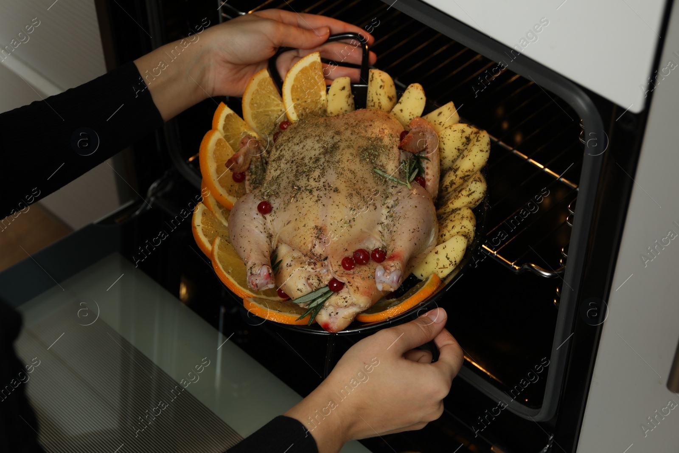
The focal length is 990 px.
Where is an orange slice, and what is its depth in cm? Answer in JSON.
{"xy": [401, 302], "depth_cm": 75.2}
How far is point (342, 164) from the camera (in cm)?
80.8
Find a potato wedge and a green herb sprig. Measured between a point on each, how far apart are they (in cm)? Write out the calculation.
Potato wedge: pixel (467, 162), depth ≈ 79.6 cm
Green herb sprig: pixel (408, 170), depth ≈ 79.7 cm
Offset across the image ≈ 4.7 cm
Depth offset = 79.7 - 79.6 = 0.1 cm
Total distance = √(offset across the image² + depth offset²) = √(4.7² + 0.1²) = 4.7 cm
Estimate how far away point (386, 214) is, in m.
0.797
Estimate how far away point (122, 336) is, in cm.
90.4
